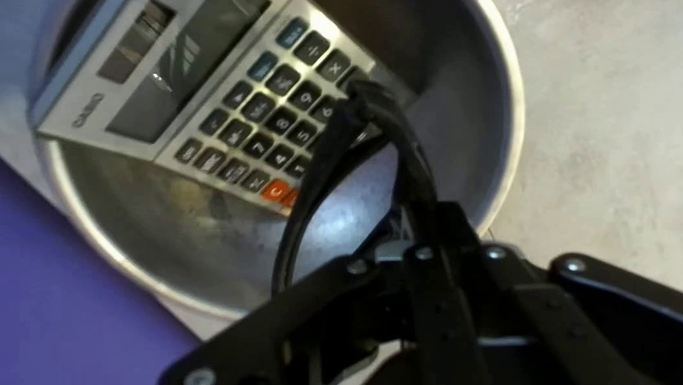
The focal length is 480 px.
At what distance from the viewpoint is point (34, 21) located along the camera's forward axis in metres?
0.236

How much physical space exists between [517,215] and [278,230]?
162 millimetres

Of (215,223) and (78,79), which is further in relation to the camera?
(215,223)

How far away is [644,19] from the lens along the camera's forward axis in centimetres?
25.9

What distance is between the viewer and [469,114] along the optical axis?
228 mm

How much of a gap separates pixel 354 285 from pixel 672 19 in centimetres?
26.0

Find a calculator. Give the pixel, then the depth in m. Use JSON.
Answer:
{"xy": [278, 96], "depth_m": 0.212}

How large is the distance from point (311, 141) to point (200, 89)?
0.067m

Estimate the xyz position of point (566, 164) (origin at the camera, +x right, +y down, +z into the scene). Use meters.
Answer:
(0.144, -0.018, 0.305)

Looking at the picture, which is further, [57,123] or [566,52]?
[566,52]

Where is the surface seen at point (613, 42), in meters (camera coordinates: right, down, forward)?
(0.152, -0.084, 0.264)

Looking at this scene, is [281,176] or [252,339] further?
[281,176]

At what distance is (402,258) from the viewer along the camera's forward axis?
0.420ft

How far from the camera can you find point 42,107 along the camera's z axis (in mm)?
176

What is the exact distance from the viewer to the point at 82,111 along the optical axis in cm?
17.8

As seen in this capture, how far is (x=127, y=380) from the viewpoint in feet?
1.032

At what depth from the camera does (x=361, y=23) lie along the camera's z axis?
0.693 ft

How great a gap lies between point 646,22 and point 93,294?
0.370m
